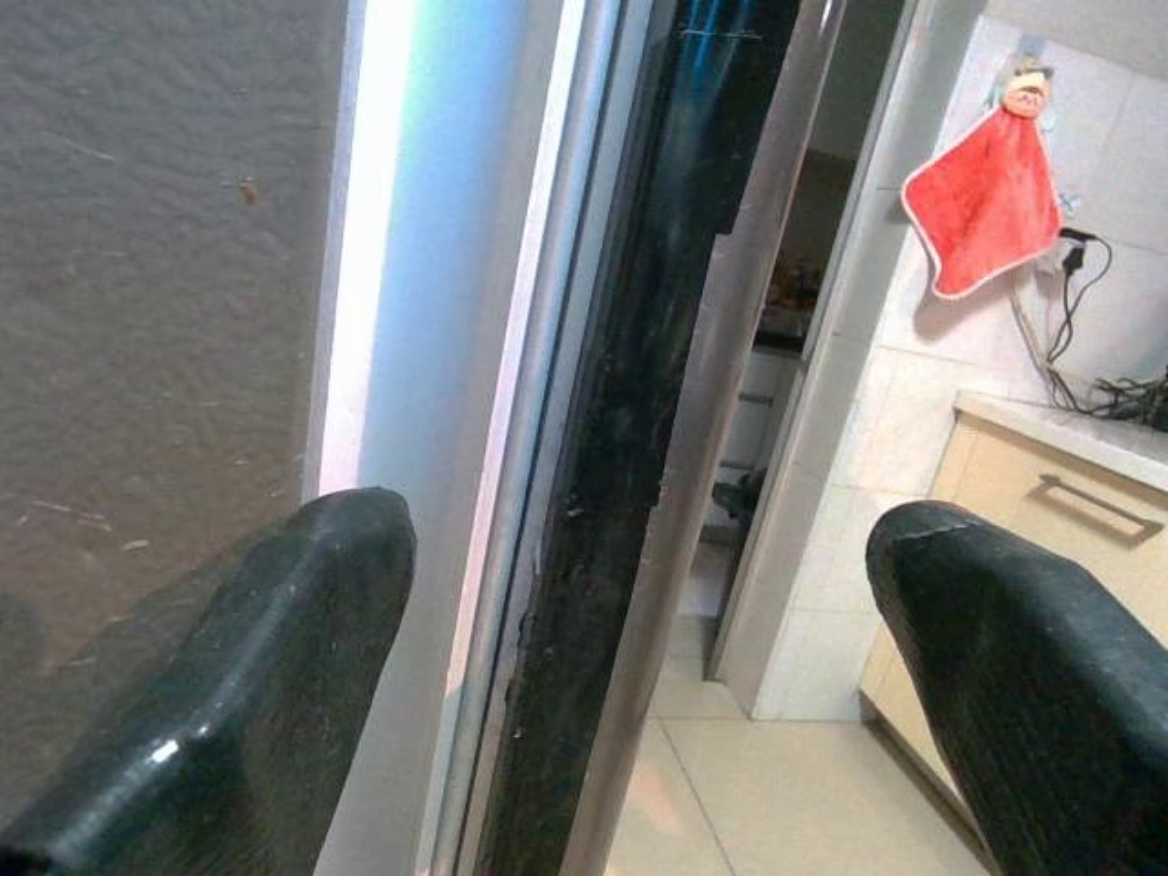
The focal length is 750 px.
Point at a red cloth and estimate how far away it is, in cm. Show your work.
Pixel: (984, 199)
Opposite edges: (954, 144), (1053, 243)
Apparent size = √((1053 - 954)² + (243 - 144)²) = 140 px
True size ≈ 21.7 cm
Depth = focal length · true size / apparent size = 750 · 21.7 / 140 = 116.2 cm
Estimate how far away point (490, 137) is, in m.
0.100
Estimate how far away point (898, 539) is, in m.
0.095
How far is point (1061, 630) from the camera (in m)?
0.066
